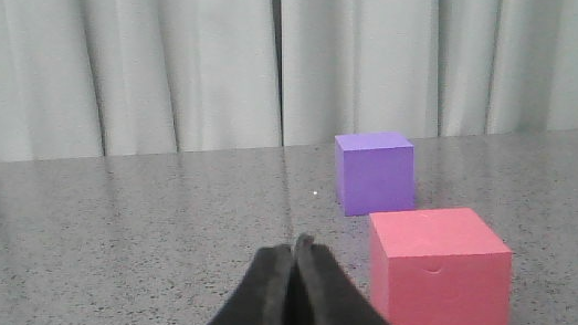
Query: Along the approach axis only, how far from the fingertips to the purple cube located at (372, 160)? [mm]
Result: 335 mm.
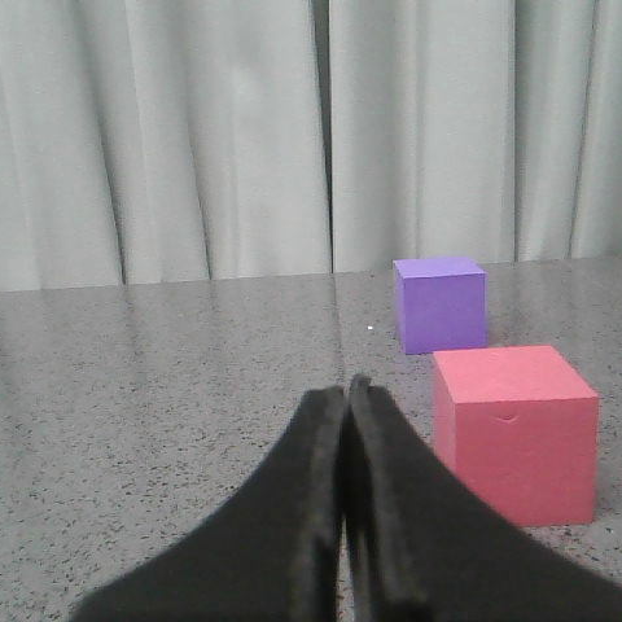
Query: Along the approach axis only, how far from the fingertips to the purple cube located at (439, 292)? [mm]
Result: 336 mm.
